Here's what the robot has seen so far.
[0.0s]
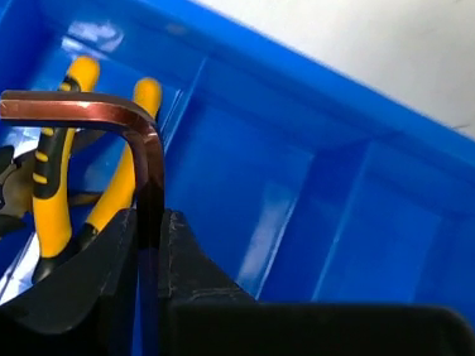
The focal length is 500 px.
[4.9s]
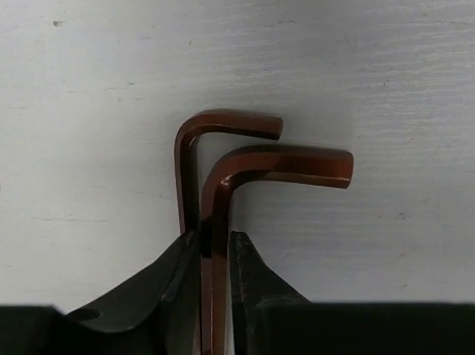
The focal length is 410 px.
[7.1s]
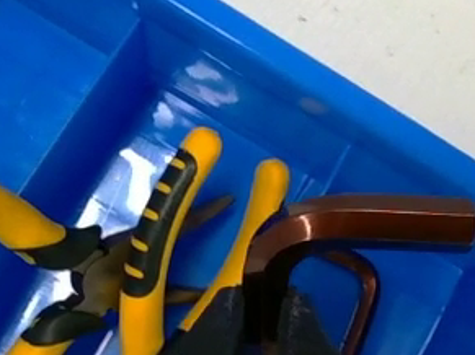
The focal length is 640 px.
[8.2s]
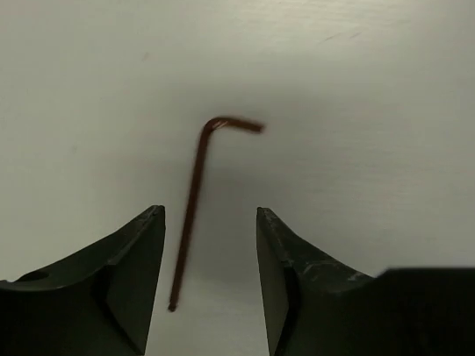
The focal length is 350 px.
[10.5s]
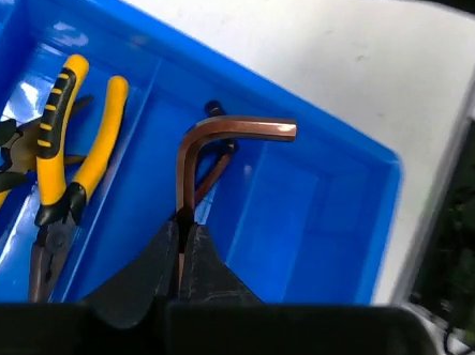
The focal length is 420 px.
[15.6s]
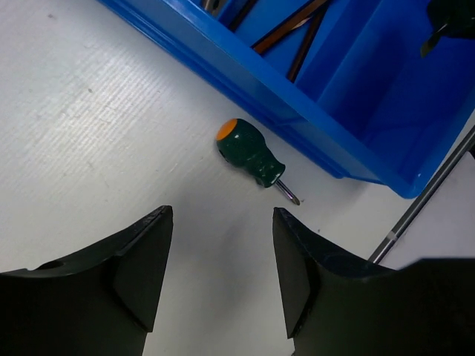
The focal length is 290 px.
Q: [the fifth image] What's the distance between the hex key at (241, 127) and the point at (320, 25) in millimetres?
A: 296 millimetres
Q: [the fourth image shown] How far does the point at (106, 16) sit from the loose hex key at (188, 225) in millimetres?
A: 128 millimetres
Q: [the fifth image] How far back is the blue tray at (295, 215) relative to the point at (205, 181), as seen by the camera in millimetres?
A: 51 millimetres
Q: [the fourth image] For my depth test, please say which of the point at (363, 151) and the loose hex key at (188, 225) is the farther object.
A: the loose hex key at (188, 225)
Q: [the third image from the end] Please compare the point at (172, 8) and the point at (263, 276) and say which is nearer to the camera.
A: the point at (263, 276)
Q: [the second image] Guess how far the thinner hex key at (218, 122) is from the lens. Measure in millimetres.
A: 127 millimetres
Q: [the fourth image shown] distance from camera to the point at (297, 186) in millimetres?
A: 199 millimetres
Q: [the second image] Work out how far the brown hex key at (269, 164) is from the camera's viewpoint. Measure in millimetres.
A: 128 millimetres
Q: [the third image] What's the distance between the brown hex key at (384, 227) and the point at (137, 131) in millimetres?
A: 168 millimetres
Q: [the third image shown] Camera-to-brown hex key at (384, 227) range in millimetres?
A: 121 millimetres
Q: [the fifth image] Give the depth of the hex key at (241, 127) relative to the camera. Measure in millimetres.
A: 116 millimetres
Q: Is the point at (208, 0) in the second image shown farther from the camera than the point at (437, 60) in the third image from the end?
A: no
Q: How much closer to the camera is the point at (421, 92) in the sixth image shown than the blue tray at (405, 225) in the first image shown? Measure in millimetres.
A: 55 millimetres
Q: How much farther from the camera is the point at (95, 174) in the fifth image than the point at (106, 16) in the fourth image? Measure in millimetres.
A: 72 millimetres
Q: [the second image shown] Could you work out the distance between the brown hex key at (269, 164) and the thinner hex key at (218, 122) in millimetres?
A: 20 millimetres
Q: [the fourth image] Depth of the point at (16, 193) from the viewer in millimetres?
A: 225 millimetres
